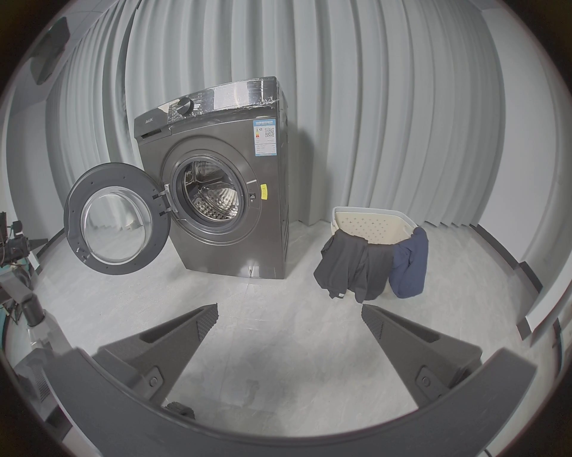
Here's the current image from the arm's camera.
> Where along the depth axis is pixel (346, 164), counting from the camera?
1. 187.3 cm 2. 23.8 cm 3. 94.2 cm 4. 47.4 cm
3
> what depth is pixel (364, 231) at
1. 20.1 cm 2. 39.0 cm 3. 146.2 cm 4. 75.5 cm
4
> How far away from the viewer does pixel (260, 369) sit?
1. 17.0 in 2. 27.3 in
1
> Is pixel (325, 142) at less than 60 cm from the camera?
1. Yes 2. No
2
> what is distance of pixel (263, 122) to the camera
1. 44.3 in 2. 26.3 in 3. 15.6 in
3
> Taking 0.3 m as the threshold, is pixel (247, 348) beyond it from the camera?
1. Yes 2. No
1
